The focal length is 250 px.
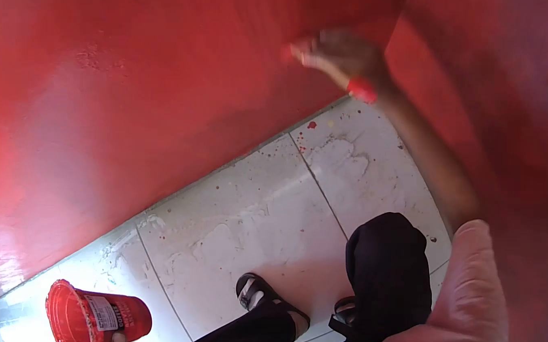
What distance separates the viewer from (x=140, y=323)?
208mm

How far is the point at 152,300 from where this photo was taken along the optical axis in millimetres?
703

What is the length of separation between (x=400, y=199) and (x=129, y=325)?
2.285 ft

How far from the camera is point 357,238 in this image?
1.333ft

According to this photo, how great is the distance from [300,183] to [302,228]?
5.01 inches

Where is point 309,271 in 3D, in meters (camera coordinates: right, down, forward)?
(0.106, 0.287, 0.670)

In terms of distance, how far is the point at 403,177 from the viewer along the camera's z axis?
656 millimetres

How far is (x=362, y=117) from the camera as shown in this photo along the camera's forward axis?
2.302 ft

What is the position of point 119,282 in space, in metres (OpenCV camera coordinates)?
(-0.557, 0.426, 0.729)

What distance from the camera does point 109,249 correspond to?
2.481 ft

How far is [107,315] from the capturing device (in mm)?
168

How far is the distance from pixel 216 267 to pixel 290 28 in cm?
65.8

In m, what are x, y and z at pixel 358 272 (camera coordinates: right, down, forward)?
(0.149, 0.175, 0.391)

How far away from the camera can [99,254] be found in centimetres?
75.5

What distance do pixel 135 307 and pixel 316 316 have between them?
576mm

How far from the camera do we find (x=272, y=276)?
680 mm

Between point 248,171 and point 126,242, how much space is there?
51.3 centimetres
